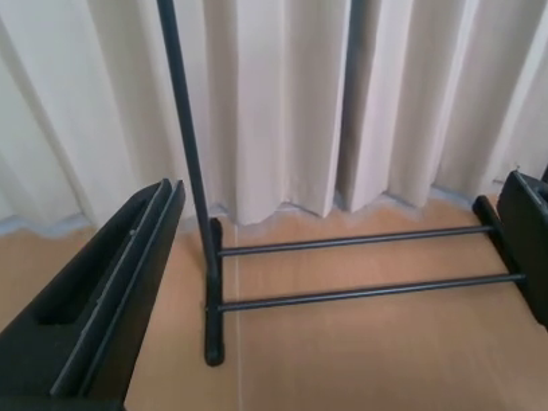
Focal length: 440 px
depth of pixel (85, 194)
1: 44.9 in 2: 67.8 in 3: 29.7 in 4: 102.5 in
=> 1
More than 70 in between the camera and pixel (314, 306)?
1: No 2: Yes
=> 1
What distance separates pixel (261, 251) from the camera?
1: 45.3 in 2: 88.9 in 3: 23.1 in 4: 174.4 in
=> 1
From where this photo was taken, how far away is pixel (301, 366)?
1: 73.9 in 2: 151.1 in 3: 308.6 in 4: 36.2 in
=> 4
Please report the distance between the lens and pixel (284, 129).
1: 96.9 in 2: 28.2 in 3: 42.5 in 4: 64.2 in
=> 3
Depth to pixel (156, 404), please.
1: 8.9 in 2: 14.0 in 3: 21.9 in 4: 34.5 in
=> 4
